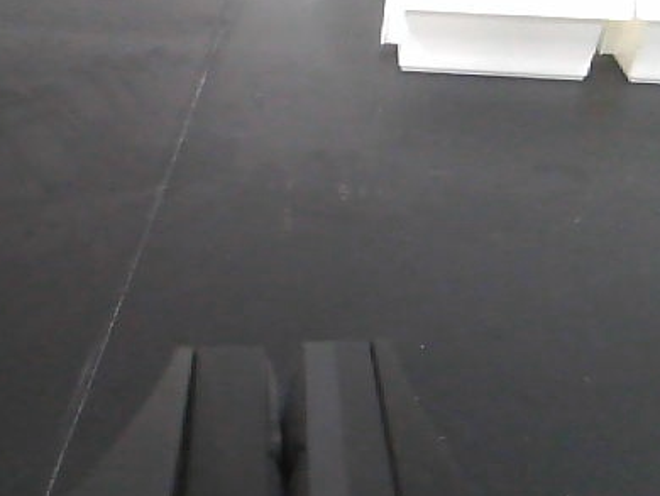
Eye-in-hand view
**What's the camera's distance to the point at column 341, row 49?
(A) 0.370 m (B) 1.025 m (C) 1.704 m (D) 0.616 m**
(D)

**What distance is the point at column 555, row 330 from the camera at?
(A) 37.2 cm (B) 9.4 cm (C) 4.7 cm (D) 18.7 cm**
(A)

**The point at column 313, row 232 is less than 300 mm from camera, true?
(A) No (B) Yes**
(A)

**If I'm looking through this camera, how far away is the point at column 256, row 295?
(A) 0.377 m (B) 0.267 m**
(A)

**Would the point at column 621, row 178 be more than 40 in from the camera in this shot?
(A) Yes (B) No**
(B)

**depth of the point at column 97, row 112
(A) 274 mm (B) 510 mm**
(B)

